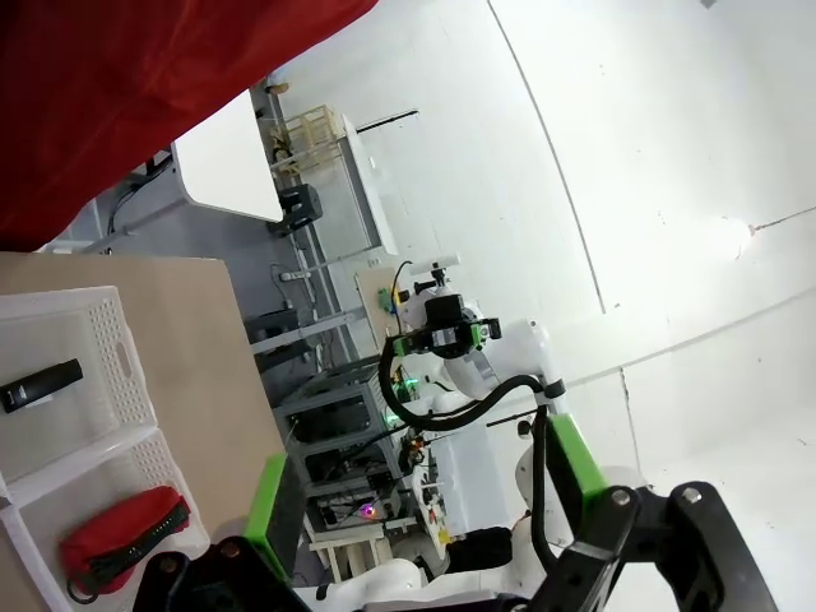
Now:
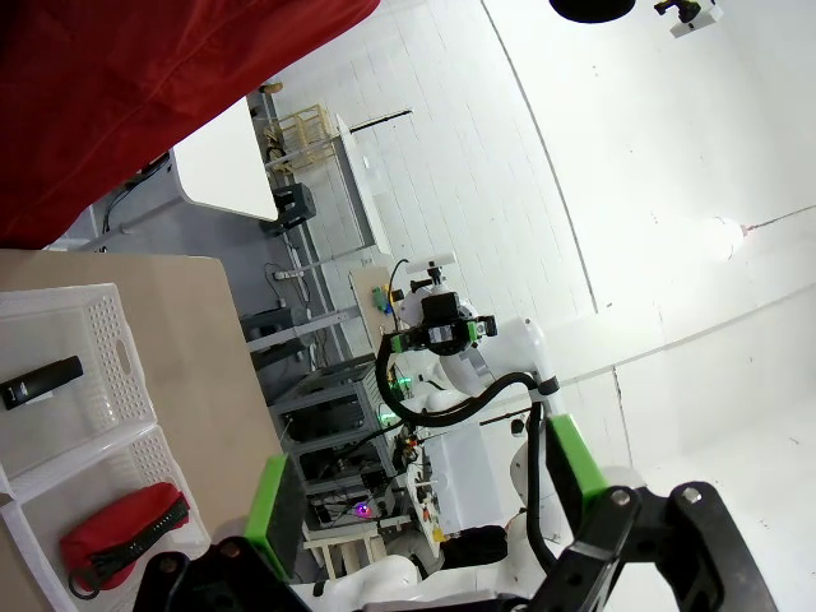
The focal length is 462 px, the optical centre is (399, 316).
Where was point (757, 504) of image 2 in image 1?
[764, 506]
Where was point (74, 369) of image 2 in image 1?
[74, 372]
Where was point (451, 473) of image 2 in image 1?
[458, 475]
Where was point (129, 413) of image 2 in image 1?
[130, 416]
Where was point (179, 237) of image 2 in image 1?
[184, 239]
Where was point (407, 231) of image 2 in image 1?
[414, 231]
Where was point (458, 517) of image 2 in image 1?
[464, 518]
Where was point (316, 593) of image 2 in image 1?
[320, 596]
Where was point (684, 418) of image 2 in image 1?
[691, 420]
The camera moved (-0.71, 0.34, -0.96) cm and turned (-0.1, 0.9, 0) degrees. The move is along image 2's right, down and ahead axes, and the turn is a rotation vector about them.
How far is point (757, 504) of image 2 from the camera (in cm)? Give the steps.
In image 1: (764, 506)
Lens distortion: too large to triangulate
Depth ≈ 276.9 cm
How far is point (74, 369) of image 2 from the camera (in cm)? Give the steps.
In image 1: (74, 372)
Lens distortion: too large to triangulate
Depth ≈ 52.6 cm
